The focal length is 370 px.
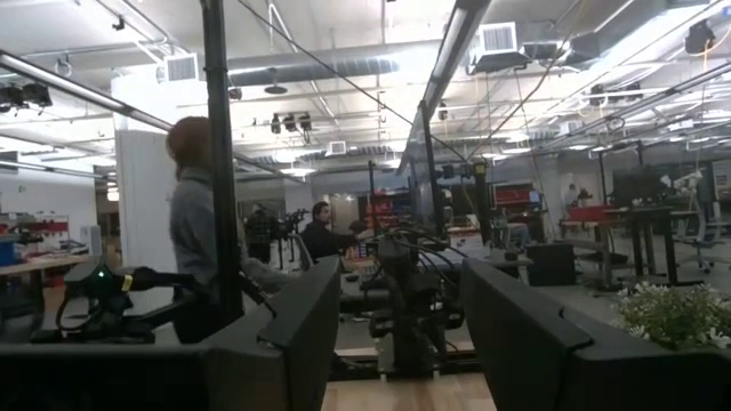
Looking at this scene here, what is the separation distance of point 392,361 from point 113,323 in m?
0.589

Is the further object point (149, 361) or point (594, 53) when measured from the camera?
point (594, 53)

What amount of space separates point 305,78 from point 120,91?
1.867 metres

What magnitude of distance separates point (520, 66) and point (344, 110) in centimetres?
236.9

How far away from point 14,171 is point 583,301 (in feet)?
21.569

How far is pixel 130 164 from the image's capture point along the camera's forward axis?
155.13 inches

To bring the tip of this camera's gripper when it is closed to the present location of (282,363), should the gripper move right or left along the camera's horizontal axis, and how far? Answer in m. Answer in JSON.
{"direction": "left", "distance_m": 0.024}

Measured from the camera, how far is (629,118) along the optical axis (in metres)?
4.888

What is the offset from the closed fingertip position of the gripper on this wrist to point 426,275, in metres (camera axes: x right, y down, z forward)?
(0.098, 0.104, 0.562)

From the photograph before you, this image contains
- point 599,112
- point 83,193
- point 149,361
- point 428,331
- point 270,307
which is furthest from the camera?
point 599,112

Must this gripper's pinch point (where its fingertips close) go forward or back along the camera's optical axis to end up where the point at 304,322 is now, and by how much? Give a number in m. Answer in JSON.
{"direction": "back", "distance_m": 0.042}

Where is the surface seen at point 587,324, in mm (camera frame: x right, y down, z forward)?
(40, 21, 66)

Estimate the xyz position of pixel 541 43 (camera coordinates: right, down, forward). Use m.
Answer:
(1.701, -1.594, 3.570)

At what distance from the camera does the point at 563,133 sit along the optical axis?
509.1 cm

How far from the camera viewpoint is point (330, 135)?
533.6 cm

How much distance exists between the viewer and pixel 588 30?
3758mm

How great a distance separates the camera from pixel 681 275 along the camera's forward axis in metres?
4.253

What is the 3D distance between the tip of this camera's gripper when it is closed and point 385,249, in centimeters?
58.5

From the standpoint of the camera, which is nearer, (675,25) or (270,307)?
(270,307)

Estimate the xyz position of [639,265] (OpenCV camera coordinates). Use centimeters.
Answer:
(337.3, 71.0, 454.8)

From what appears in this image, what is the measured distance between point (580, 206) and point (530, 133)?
3.918 ft

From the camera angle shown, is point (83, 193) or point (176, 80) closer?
point (176, 80)

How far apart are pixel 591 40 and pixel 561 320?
4.834m

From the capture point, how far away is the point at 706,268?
4.406 metres

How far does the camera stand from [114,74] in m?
3.877

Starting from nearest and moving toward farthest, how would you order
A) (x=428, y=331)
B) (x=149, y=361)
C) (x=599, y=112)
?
(x=149, y=361) < (x=428, y=331) < (x=599, y=112)

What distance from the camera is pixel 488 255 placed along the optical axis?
1359mm
